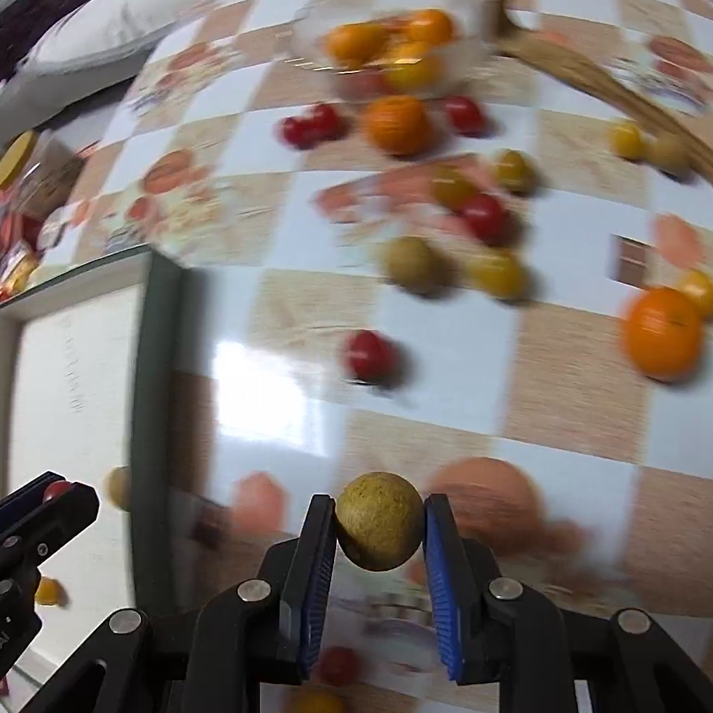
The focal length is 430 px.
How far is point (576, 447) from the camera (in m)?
0.169
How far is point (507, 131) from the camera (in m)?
0.199
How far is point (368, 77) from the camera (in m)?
0.181
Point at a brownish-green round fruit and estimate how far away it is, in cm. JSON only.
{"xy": [379, 530], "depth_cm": 10.5}
